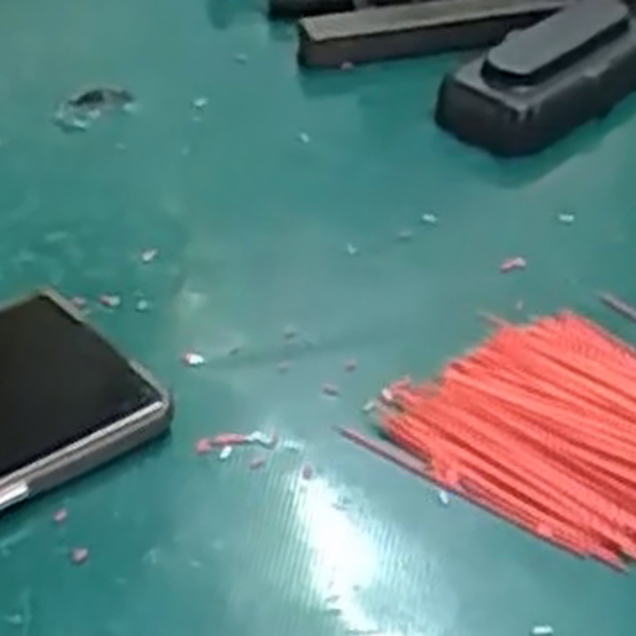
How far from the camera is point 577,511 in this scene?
389mm

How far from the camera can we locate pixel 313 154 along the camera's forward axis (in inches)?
21.37

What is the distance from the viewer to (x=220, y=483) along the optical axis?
0.399 metres

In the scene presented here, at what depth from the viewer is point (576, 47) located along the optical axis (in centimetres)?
55.9

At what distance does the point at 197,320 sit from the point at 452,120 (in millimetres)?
154

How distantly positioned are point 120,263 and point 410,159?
0.130 m

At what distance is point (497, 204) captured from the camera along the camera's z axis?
1.705 ft

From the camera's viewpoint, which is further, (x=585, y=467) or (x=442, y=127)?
(x=442, y=127)

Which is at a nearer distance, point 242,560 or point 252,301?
point 242,560

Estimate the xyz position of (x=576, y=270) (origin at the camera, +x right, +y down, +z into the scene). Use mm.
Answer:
(89, -16, 481)

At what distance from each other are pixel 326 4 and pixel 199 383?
25.2 centimetres

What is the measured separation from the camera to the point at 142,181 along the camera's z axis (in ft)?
1.727

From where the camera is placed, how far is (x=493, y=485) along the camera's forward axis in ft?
1.312

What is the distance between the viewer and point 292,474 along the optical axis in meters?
0.404

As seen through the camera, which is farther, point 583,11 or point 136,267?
point 583,11

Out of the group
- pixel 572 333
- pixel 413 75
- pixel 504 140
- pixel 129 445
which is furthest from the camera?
pixel 413 75

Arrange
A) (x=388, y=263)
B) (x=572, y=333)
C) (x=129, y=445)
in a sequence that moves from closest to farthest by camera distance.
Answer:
(x=129, y=445)
(x=572, y=333)
(x=388, y=263)

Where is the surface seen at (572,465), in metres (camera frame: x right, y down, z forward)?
(0.073, 0.043, 0.400)

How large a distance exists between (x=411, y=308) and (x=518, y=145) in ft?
0.357

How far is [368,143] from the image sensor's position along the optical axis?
1.828 ft

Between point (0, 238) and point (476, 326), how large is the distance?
0.562 ft

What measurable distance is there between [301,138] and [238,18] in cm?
12.5

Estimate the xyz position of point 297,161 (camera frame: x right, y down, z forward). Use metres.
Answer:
(-0.008, -0.060, 0.537)
